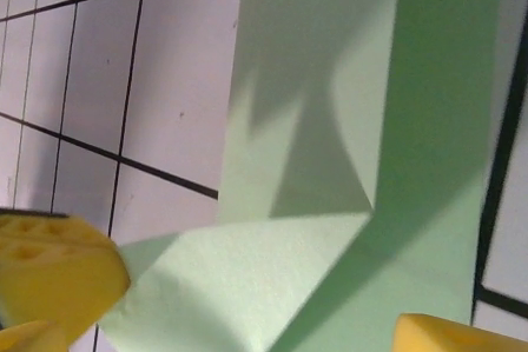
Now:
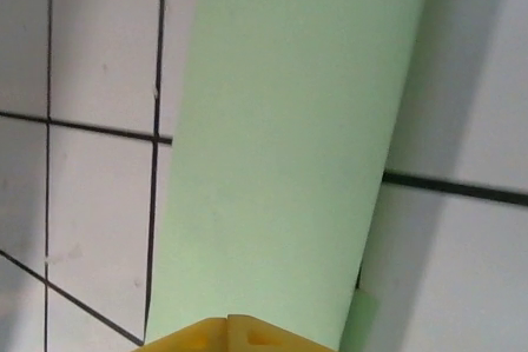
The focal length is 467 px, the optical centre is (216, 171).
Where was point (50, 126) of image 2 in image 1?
[120, 164]
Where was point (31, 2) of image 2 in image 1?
[116, 38]
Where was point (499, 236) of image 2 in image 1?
out of view
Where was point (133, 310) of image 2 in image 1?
out of view
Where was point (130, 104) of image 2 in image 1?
[203, 156]
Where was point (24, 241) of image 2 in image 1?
hidden
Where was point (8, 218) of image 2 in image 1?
hidden
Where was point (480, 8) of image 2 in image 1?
out of view
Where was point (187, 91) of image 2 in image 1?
[266, 154]
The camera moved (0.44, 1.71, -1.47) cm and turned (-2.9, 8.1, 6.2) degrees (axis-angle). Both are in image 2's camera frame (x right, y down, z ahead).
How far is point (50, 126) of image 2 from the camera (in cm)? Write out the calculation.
Same point in image 1: (120, 164)
Lens distortion: small
Corrected for the turn = (120, 164) rotated by (2.9, -8.1, -6.2) degrees = (47, 154)
Disparity in y = 154 - 126 = 28 px
Pixels from centre = 154 - 171 = -17 px
Depth = (focal length · move down - pixels from centre · move ahead) / disparity = (467 · 1.71 - (-17) · (-1.47)) / 28 = (798.57 - 24.99) / 28 = 773.58 / 28 = 27.6 cm
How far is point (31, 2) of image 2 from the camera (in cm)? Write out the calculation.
Same point in image 1: (116, 38)
Lens distortion: small
Corrected for the turn = (116, 38) rotated by (2.9, -8.1, -6.2) degrees = (26, 22)
Disparity in y = 22 - 2 = 20 px
Pixels from centre = 22 - 171 = -149 px
Depth = (focal length · move down - pixels from centre · move ahead) / disparity = (467 · 1.71 - (-149) · (-1.47)) / 20 = (798.57 - 219.03) / 20 = 579.54 / 20 = 29.0 cm
